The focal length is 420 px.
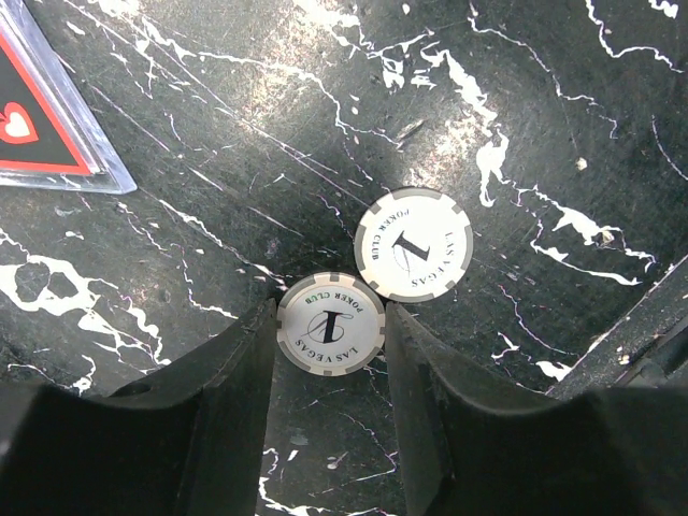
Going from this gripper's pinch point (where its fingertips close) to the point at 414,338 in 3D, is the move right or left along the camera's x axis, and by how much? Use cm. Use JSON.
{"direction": "right", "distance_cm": 2.1}

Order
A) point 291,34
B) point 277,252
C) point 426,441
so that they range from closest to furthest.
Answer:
1. point 426,441
2. point 291,34
3. point 277,252

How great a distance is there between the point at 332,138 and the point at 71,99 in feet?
0.260

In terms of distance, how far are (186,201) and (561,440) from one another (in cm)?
12.9

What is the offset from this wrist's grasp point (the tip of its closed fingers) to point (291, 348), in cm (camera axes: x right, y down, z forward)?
(-1.4, 1.3, 0.2)

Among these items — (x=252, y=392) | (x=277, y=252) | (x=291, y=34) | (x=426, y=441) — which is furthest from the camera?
(x=277, y=252)

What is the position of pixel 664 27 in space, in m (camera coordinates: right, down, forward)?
(0.097, -0.069, 0.124)

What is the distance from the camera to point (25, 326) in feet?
0.500

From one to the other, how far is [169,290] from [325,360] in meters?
0.061

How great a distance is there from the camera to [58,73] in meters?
0.123

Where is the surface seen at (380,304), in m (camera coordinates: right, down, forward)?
(0.015, 0.015, 0.147)

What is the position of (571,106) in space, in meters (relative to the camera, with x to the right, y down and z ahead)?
(0.074, -0.048, 0.130)

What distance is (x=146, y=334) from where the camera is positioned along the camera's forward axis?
6.06 inches

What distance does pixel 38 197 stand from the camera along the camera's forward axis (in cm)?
13.8

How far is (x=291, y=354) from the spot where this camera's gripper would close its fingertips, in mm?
21

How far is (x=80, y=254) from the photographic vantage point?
0.144 metres

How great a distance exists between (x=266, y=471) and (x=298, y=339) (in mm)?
66

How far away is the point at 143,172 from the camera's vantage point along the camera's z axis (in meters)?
0.136

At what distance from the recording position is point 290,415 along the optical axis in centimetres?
16.5

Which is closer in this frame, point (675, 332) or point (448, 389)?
point (448, 389)

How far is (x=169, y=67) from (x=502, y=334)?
0.472 feet

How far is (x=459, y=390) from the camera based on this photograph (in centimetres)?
7.1

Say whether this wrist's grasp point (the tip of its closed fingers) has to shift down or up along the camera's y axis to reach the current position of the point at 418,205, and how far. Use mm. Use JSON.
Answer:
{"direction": "up", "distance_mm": 36}

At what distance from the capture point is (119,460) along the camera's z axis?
0.043 m

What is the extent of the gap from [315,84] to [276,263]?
2.34 inches

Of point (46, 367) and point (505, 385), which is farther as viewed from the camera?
point (46, 367)

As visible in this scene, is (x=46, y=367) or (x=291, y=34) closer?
(x=291, y=34)
